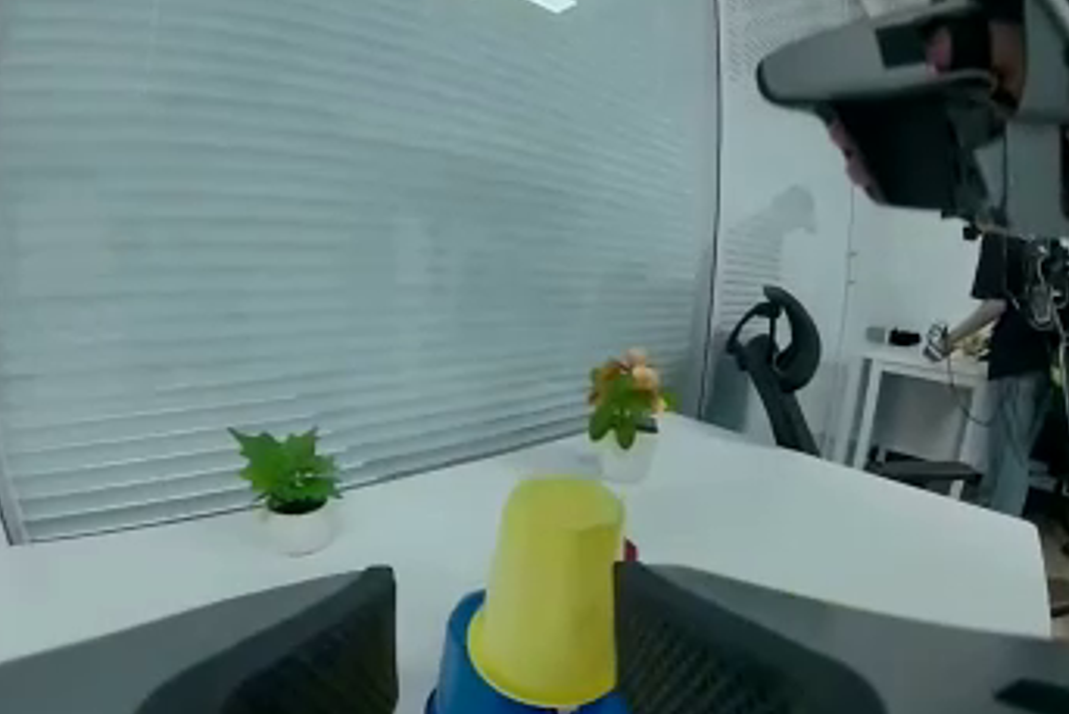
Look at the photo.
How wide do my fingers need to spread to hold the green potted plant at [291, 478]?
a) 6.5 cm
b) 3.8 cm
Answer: a
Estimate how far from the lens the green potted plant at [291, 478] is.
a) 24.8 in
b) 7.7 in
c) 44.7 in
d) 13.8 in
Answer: d
